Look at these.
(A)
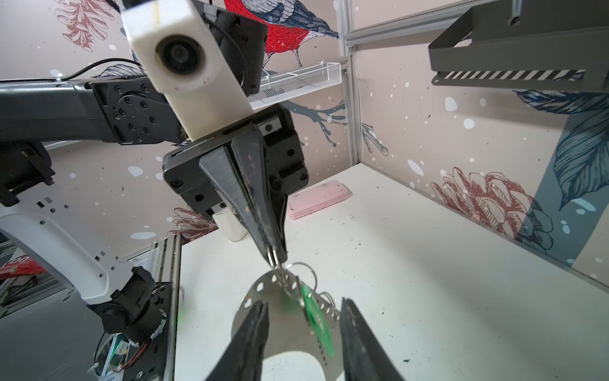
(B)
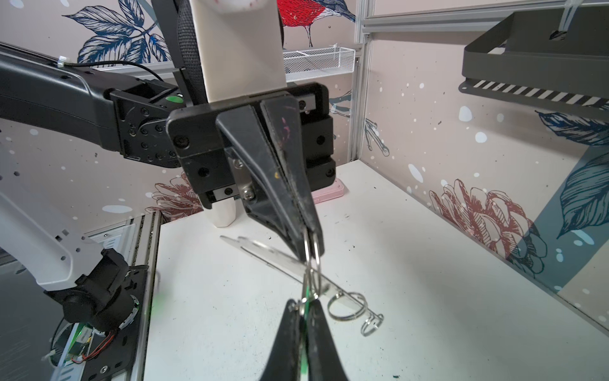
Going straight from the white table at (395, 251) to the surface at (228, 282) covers 38.9 centimetres.
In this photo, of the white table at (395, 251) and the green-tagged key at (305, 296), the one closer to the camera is the green-tagged key.
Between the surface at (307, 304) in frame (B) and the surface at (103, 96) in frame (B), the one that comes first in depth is the surface at (307, 304) in frame (B).
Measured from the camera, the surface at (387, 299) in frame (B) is 41.9 centimetres away.
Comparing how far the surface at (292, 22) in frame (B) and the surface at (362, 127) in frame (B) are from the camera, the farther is the surface at (362, 127) in frame (B).
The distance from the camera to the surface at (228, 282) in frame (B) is 47.2 centimetres.
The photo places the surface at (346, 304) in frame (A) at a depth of 8.9 centimetres.
